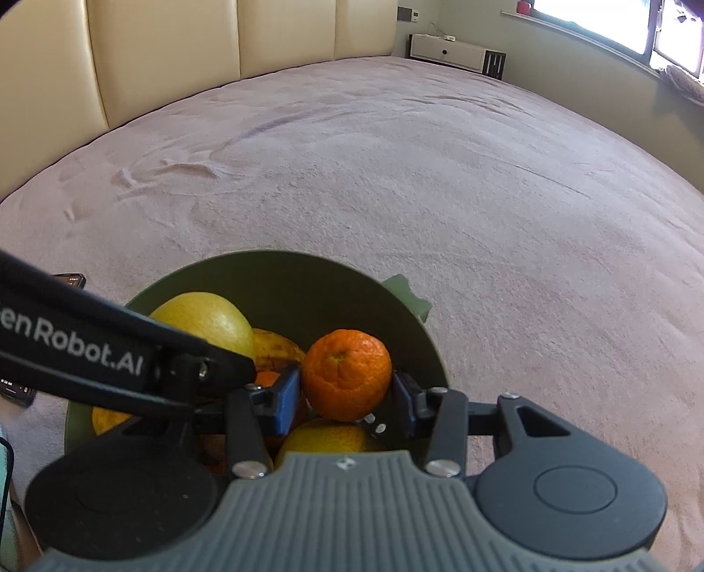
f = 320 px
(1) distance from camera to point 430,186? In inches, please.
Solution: roughly 16.0 in
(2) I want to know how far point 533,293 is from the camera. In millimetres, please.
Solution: roughly 283 mm
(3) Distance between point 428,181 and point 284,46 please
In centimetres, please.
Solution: roughly 95.5 cm
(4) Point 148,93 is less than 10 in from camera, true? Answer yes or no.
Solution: no
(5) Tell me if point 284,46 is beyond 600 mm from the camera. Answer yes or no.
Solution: yes
